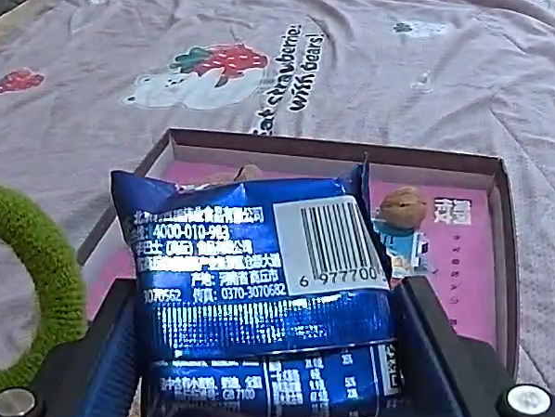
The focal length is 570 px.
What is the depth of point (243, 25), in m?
0.778
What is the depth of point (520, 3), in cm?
77.7
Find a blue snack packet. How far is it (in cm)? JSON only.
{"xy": [265, 305], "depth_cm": 10.7}
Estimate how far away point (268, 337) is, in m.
0.103
